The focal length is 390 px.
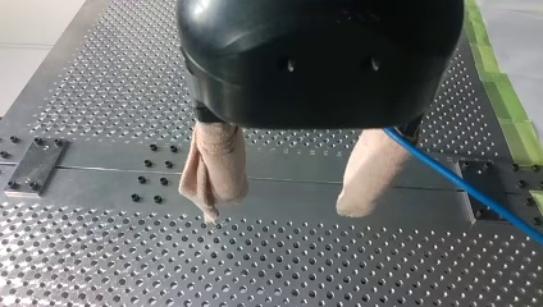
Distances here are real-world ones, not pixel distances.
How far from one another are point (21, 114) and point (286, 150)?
42.7 cm

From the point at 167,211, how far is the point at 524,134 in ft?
1.806

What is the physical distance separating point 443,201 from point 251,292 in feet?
0.940

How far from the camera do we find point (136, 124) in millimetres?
613

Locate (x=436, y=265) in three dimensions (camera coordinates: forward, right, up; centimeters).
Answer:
(47.3, 19.4, -12.1)

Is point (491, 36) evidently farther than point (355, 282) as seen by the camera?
Yes

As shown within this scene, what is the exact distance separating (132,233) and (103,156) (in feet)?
0.479

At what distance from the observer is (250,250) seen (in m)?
0.482

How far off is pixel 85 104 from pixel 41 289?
31.5 centimetres

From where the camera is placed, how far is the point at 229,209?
1.700ft

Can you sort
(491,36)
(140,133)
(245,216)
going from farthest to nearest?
1. (491,36)
2. (140,133)
3. (245,216)

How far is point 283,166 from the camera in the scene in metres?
0.565

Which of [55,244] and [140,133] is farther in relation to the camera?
[140,133]

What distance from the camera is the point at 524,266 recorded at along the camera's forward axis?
1.554 ft

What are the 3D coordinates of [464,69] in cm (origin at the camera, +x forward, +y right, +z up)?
(70.7, 34.0, 17.4)

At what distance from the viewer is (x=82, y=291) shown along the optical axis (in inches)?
17.47

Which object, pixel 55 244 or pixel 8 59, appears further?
pixel 8 59

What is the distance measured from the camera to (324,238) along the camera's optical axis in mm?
494

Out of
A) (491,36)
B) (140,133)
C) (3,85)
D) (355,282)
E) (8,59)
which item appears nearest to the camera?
(355,282)

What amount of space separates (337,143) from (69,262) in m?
0.393

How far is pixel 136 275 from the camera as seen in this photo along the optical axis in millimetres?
458

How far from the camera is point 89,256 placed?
1.544 feet

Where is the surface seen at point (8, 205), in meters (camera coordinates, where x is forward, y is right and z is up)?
(0.515, -0.354, -0.053)
